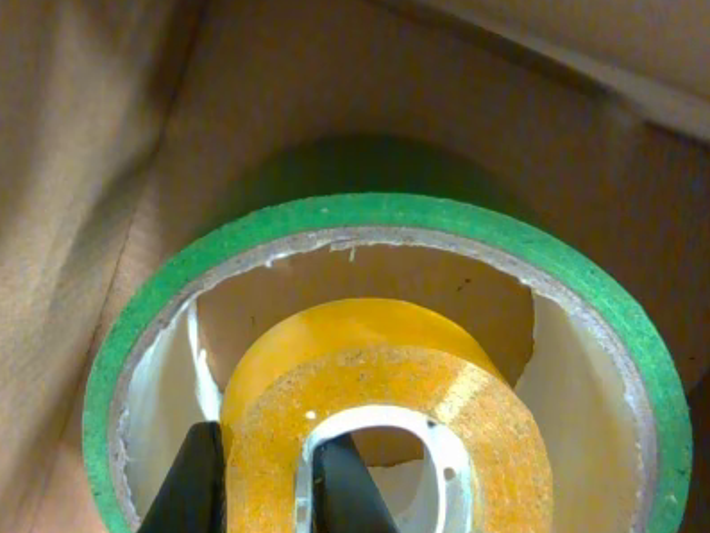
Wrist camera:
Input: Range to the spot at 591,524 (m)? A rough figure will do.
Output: 0.10 m
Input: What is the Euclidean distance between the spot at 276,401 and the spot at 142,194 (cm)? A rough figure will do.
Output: 7 cm
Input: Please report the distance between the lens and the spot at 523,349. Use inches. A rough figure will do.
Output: 5 in
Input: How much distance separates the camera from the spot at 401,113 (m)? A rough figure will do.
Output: 0.12 m
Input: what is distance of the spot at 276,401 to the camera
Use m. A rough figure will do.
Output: 0.08 m
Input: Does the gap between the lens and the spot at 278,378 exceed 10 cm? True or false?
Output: False
